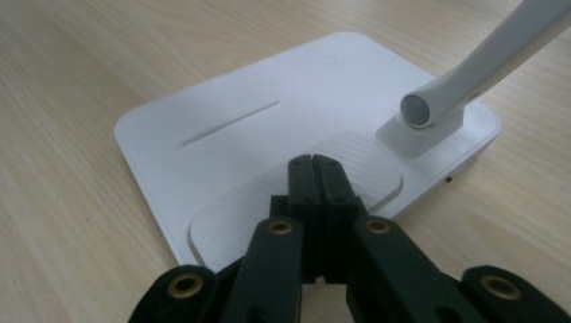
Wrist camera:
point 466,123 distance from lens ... 0.16 metres.
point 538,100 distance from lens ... 0.19 metres.
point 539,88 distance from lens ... 0.20 metres.
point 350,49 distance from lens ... 0.20 metres.
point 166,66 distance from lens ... 0.20 metres.
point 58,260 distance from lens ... 0.12 metres.
